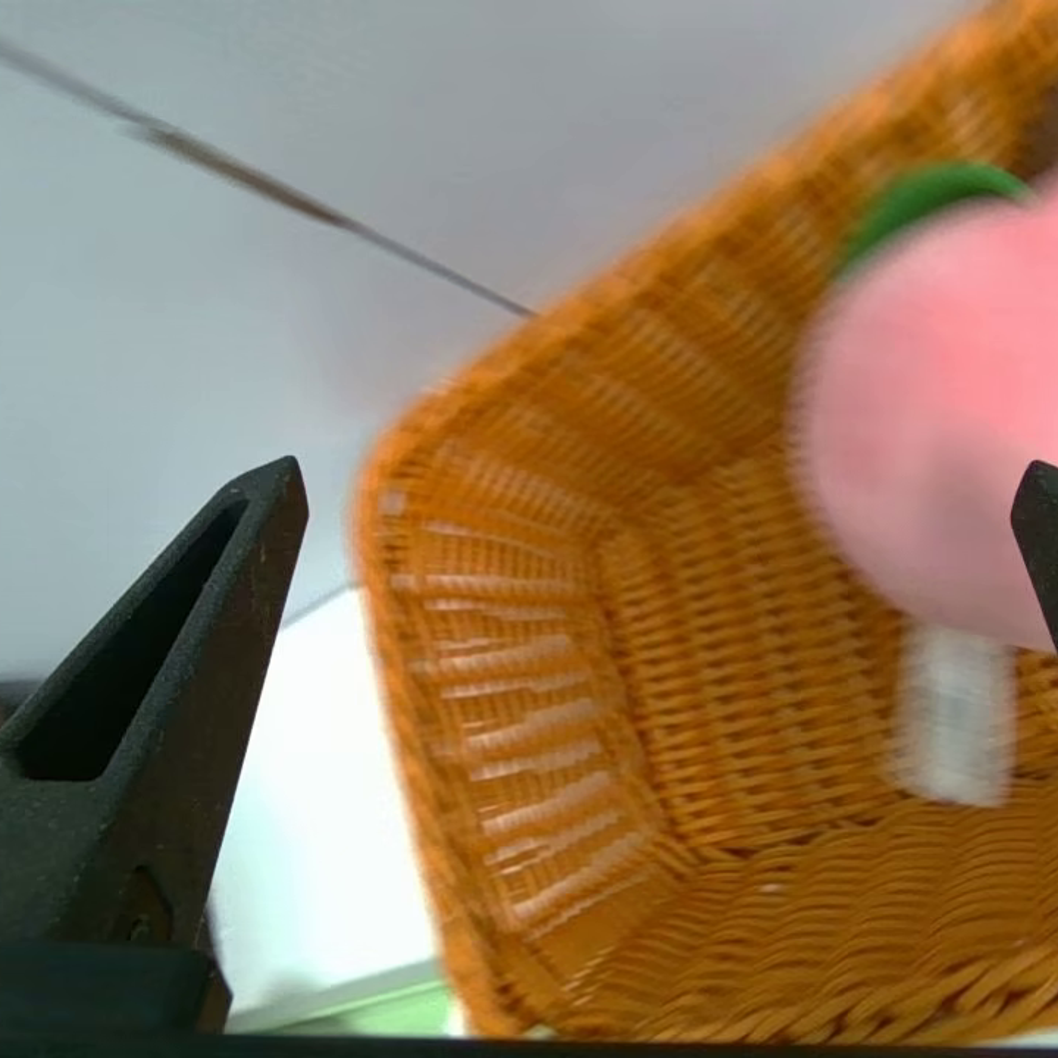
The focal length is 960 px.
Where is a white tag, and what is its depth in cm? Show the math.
Position in the image: (954, 739)
Endpoints: (900, 711), (1014, 718)
Span in pixels = sqrt((1014 - 900)^2 + (718 - 711)^2) = 114 px
Real span ≈ 3.0 cm
Distance = focal length * real span / span in pixels = 960 * 3.0 / 114 = 25.3 cm
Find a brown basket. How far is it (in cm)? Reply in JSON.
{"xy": [700, 886], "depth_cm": 28.7}
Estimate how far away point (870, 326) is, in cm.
20.8
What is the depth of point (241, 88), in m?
0.19
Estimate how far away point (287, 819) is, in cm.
44.4
